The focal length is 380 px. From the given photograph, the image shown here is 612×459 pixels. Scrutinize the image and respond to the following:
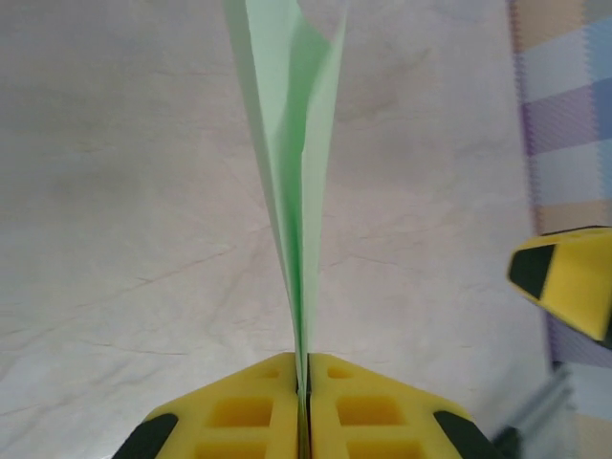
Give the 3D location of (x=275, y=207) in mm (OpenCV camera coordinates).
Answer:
(-5, -5, 75)

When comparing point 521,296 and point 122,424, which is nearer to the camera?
point 122,424

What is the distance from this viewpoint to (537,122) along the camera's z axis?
604 mm

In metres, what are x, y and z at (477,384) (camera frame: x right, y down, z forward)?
(0.213, 0.186, 0.448)

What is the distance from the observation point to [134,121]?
0.724 ft

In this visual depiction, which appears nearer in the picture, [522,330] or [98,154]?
[98,154]

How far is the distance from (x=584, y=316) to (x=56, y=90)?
297 millimetres

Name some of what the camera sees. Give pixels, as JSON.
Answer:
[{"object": "plane", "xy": [292, 163]}]

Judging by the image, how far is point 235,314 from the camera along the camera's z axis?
254 millimetres

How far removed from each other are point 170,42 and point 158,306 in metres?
0.17

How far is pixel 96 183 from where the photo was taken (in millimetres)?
206

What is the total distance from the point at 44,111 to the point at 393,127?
0.29 metres

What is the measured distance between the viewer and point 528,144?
59.5 cm

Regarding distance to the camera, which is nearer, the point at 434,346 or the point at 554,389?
the point at 434,346

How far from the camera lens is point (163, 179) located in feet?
0.75

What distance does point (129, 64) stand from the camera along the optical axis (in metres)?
0.22

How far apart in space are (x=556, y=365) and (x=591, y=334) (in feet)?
1.76

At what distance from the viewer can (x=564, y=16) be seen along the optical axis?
1.841 ft
